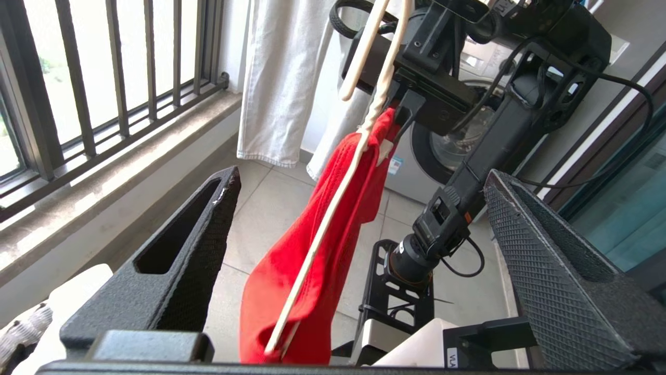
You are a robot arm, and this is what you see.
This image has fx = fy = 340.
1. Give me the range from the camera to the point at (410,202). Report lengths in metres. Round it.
1.74 m or so.
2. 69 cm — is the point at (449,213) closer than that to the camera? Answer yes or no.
Yes
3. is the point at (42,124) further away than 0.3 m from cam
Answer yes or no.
Yes
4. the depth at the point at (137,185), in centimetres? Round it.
Roughly 104 cm.
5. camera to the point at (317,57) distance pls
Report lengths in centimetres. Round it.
Somewhere near 90 cm.
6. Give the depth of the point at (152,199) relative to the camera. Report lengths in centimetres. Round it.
Estimated at 117 cm.
